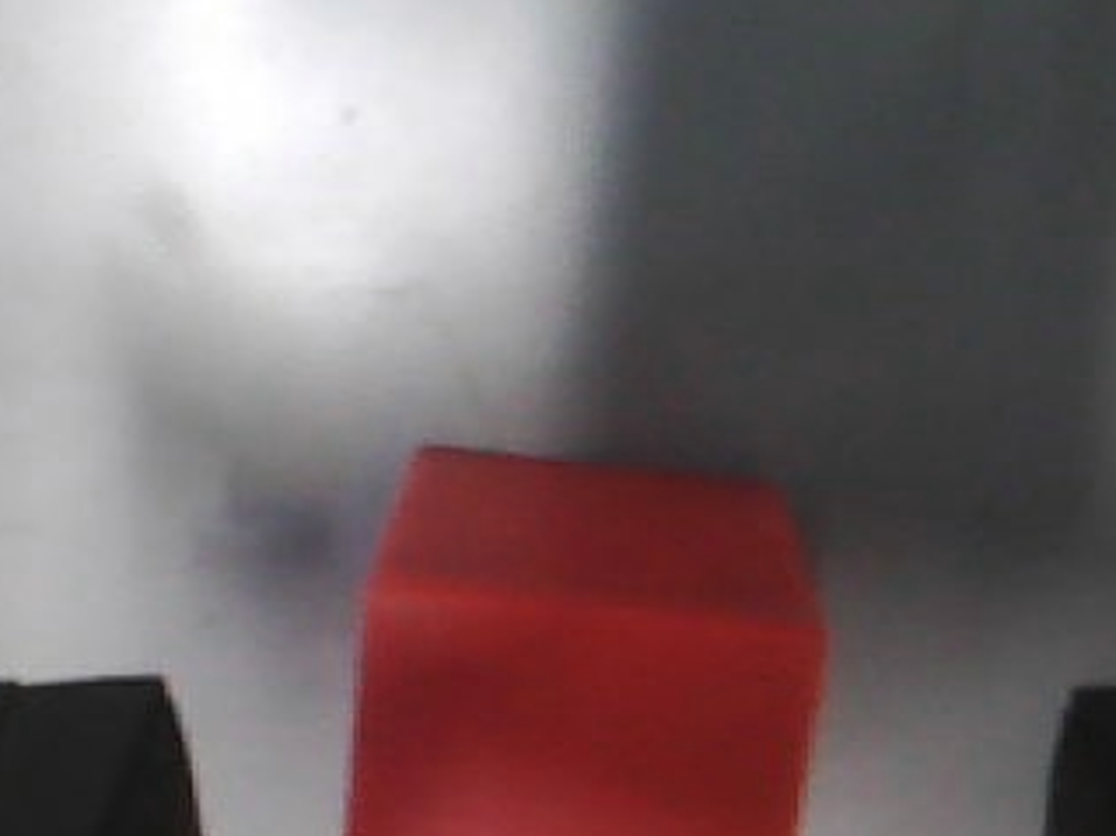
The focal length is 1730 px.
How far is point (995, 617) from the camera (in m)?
0.171
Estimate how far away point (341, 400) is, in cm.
16.7
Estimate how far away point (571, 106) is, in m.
0.159
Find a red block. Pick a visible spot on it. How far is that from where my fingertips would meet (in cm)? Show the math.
Where the fingertips would meet: at (593, 780), depth ≈ 12.0 cm
Red block: at (596, 641), depth ≈ 13.4 cm
Forward = object depth − fingertip depth = 13.4 − 12.0 = 1.4 cm
Right of the fingertips ≈ 0.0 cm
Down from the fingertips ≈ -0.7 cm
Distance = √(forward² + right² + down²) = √(1.4² + 0.0² + (-0.7)²) = 1.6 cm
